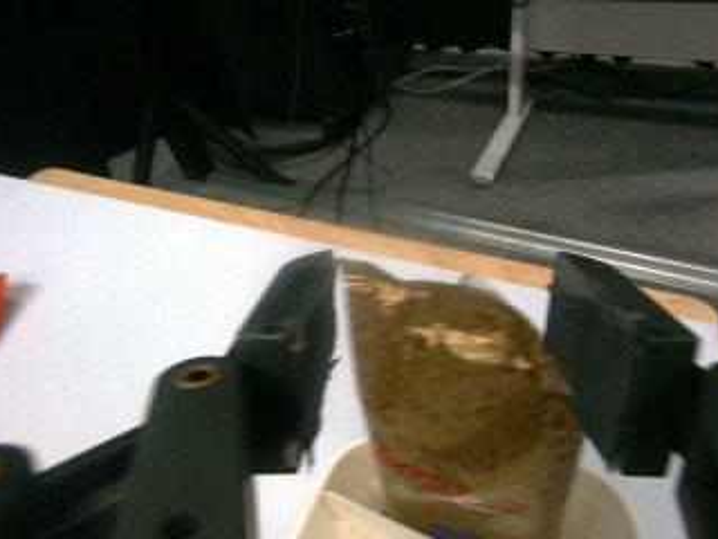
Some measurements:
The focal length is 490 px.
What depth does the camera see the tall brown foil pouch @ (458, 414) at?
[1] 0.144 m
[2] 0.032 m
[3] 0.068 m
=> 1
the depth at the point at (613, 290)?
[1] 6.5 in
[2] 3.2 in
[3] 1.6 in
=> 2
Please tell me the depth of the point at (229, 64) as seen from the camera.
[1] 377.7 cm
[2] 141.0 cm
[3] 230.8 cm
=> 2
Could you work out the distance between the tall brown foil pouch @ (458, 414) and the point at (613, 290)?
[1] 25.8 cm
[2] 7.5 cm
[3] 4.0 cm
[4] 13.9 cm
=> 2
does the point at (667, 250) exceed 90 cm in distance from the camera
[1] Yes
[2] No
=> 1
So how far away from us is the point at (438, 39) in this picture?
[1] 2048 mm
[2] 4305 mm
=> 1
